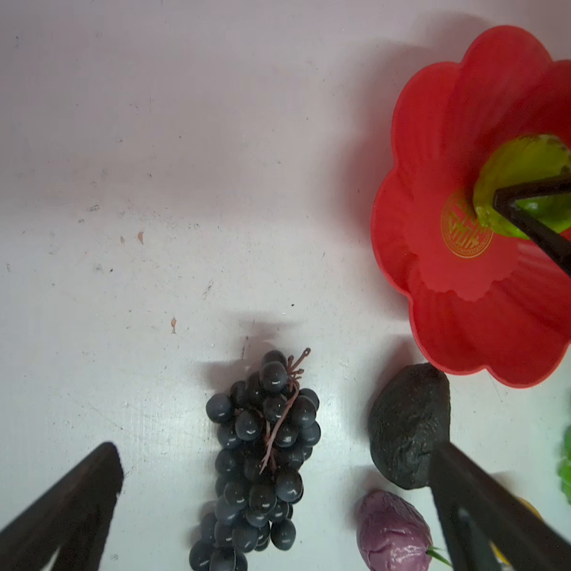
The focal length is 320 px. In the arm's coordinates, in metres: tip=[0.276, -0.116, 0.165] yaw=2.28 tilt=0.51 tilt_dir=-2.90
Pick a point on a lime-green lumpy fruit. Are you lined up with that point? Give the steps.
Lime-green lumpy fruit: pixel (533, 157)
Going straight down, the gripper lands at: (220, 347)
Error right in the picture ≈ 0.226 m
Error up in the picture ≈ 0.134 m
Picture right, in the arm's axes = (cos(yaw), sin(yaw)) = (cos(2.28), sin(2.28)) = (-0.651, 0.759)
Picture up, in the arm's axes = (-sin(yaw), cos(yaw)) = (-0.759, -0.651)
Move = error right × picture right + error up × picture up = 0.226 × (-0.651, 0.759) + 0.134 × (-0.759, -0.651) = (-0.249, 0.084) m
Goal = tip + move = (0.276, -0.116) + (-0.249, 0.084) = (0.027, -0.032) m
Length of the move = √((-0.249)² + 0.084²) = 0.263 m
Lined up (within 0.02 m)? 0.263 ≥ 0.02, so no
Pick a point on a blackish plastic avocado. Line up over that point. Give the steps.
Blackish plastic avocado: pixel (409, 413)
Going straight down, the gripper lands at: (220, 347)
Error right in the picture ≈ 0.138 m
Error up in the picture ≈ -0.046 m
Picture right, in the arm's axes = (cos(yaw), sin(yaw)) = (cos(2.28), sin(2.28)) = (-0.651, 0.759)
Picture up, in the arm's axes = (-sin(yaw), cos(yaw)) = (-0.759, -0.651)
Move = error right × picture right + error up × picture up = 0.138 × (-0.651, 0.759) + (-0.046) × (-0.759, -0.651) = (-0.055, 0.135) m
Goal = tip + move = (0.276, -0.116) + (-0.055, 0.135) = (0.221, 0.019) m
Length of the move = √((-0.055)² + 0.135²) = 0.146 m
Already lined up (within 0.02 m)? 0.146 ≥ 0.02, so no
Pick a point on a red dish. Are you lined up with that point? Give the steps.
Red dish: pixel (498, 310)
Going straight down, the gripper lands at: (220, 347)
Error right in the picture ≈ 0.253 m
Error up in the picture ≈ 0.021 m
Picture right, in the arm's axes = (cos(yaw), sin(yaw)) = (cos(2.28), sin(2.28)) = (-0.651, 0.759)
Picture up, in the arm's axes = (-sin(yaw), cos(yaw)) = (-0.759, -0.651)
Move = error right × picture right + error up × picture up = 0.253 × (-0.651, 0.759) + 0.021 × (-0.759, -0.651) = (-0.181, 0.178) m
Goal = tip + move = (0.276, -0.116) + (-0.181, 0.178) = (0.095, 0.062) m
Length of the move = √((-0.181)² + 0.178²) = 0.254 m
Lined up (within 0.02 m)? 0.254 ≥ 0.02, so no
